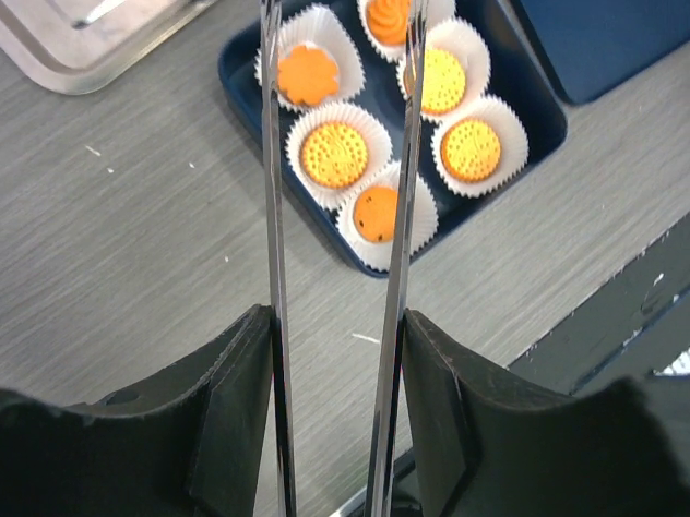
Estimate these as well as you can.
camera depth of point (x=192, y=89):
31 cm
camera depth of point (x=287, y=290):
33 cm
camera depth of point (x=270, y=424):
33 cm
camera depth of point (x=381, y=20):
32 cm
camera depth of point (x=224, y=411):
8 cm
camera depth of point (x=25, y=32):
29 cm
